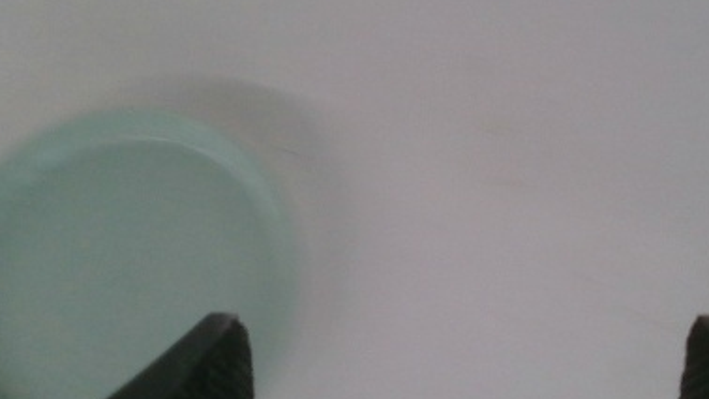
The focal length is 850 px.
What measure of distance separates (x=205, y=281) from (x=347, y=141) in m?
0.11

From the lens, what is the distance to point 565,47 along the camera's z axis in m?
0.46

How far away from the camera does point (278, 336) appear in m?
0.45

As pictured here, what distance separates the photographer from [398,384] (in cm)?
42.9

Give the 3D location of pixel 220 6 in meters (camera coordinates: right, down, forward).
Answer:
(-0.078, -0.113, 0.497)

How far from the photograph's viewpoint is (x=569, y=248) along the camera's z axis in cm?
43.3

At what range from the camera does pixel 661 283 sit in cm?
42.2

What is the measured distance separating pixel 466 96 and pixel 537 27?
56 millimetres

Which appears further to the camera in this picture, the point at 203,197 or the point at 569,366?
the point at 203,197

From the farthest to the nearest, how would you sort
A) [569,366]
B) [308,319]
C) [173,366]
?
[308,319] > [569,366] > [173,366]

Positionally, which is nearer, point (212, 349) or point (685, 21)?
point (212, 349)

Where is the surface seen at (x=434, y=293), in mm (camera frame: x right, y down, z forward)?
(41, 48, 439)

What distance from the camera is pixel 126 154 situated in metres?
0.48

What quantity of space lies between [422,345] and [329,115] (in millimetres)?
136

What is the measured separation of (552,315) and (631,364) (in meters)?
0.04

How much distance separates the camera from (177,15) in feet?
1.64

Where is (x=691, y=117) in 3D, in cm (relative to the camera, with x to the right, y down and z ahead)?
(17.9, -4.4, 43.8)

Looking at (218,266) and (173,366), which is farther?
(218,266)

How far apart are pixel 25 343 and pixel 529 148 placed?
288mm

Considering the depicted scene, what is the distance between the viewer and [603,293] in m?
0.42

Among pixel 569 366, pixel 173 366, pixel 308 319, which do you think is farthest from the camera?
pixel 308 319

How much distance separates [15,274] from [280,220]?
14.8 centimetres

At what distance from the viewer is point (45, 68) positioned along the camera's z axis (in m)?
0.50
